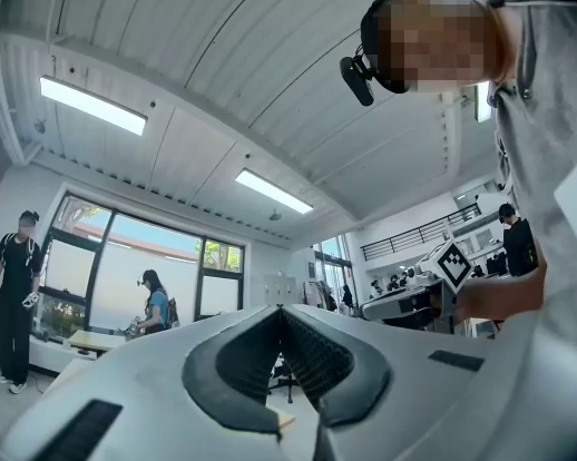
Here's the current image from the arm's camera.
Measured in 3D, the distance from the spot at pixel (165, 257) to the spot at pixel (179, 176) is 4.9 feet.
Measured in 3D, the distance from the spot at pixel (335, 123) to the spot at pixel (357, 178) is 3.4 feet.
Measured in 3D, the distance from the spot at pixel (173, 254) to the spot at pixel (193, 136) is 7.0 feet.
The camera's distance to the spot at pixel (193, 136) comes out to 4.9 feet.
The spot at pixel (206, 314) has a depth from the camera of 8.7 feet.
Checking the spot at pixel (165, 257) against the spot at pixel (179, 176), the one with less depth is the spot at pixel (179, 176).
